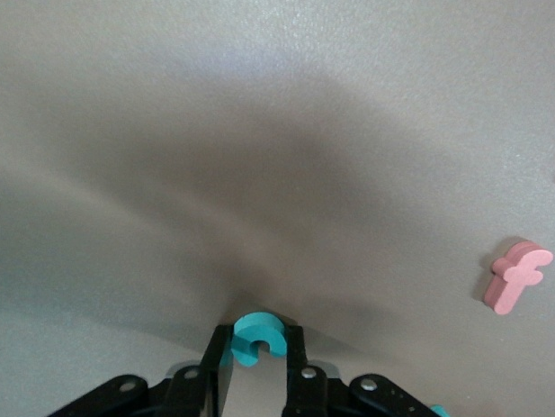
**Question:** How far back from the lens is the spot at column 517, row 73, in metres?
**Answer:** about 0.117 metres

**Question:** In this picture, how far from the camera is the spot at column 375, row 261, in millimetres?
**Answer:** about 143 millimetres

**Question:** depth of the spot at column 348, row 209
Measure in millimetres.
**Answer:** about 134 millimetres

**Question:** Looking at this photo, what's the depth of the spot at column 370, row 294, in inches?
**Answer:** about 5.9 inches

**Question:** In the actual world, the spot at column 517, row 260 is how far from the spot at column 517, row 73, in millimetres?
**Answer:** about 72 millimetres

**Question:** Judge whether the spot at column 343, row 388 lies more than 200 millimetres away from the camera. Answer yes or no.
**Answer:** no

